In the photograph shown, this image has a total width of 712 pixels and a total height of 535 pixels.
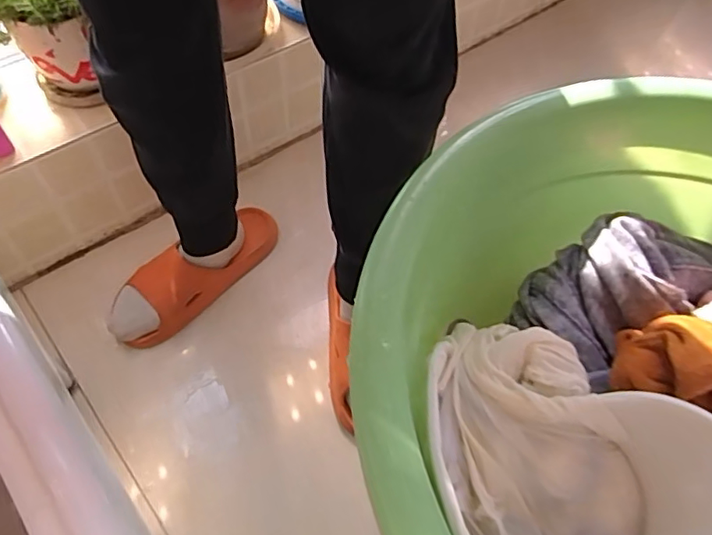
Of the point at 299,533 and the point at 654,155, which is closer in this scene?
the point at 654,155

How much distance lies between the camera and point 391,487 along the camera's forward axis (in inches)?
9.10

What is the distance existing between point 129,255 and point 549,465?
2.360 feet

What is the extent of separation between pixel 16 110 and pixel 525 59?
108.1cm

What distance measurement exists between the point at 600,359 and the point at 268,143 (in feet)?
2.295

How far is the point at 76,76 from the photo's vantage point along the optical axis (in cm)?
69.5

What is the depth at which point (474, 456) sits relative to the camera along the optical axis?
1.063 ft

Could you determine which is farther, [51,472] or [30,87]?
[30,87]

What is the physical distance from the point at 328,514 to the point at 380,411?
1.466 feet

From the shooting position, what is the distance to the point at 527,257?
17.48 inches

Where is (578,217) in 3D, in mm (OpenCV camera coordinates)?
(181, -40, 450)

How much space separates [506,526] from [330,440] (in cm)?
40.2

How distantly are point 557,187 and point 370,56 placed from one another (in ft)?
0.614

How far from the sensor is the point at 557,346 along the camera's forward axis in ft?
1.112

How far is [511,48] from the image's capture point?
1344mm

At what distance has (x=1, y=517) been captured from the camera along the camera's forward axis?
38.9 cm

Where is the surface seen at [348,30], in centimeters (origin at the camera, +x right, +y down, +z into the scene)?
(-0.6, -19.3, 45.5)

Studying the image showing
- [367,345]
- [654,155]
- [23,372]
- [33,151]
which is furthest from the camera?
[33,151]

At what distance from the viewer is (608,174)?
0.439 m

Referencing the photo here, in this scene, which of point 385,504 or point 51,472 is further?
point 385,504

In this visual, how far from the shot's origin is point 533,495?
1.042 ft

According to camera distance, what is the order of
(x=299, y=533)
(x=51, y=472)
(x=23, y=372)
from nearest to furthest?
(x=51, y=472)
(x=23, y=372)
(x=299, y=533)

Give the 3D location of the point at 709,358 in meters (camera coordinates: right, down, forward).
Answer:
(0.199, 0.051, 0.311)
